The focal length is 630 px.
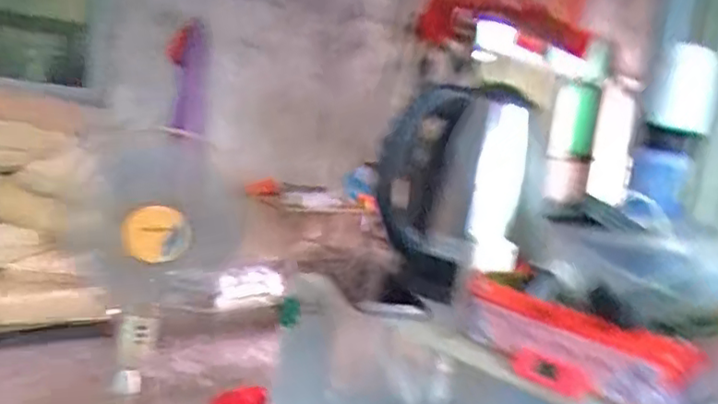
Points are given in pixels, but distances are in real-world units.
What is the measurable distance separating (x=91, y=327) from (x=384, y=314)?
237.8cm

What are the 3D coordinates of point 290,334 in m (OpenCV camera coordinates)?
(-0.077, 0.148, 0.706)

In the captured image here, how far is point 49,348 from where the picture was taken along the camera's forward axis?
2.462 metres

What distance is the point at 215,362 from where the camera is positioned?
2.676 m

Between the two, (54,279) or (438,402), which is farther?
(54,279)

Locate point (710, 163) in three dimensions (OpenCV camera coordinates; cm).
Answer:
(66.6, -7.3, 119.7)

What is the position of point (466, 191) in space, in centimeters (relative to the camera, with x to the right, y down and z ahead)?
(11.7, -1.2, 68.8)

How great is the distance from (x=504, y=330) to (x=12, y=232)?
258.4cm

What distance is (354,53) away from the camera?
2.878 meters

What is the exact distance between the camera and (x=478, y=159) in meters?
0.662

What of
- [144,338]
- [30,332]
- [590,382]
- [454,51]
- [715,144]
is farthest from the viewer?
[30,332]

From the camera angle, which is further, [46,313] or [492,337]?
[46,313]

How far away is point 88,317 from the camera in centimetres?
261.3

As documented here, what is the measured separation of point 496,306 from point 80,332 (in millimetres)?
2487

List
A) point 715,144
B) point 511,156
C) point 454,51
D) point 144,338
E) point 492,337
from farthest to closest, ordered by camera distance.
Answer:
point 144,338, point 715,144, point 454,51, point 511,156, point 492,337

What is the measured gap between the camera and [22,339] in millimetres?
2553

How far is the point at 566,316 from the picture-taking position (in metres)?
0.476

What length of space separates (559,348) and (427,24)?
499mm

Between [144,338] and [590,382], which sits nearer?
[590,382]

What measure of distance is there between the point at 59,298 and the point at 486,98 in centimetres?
247.8

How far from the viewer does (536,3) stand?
72.8 centimetres

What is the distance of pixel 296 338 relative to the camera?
0.710 m

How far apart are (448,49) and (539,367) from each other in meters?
0.510
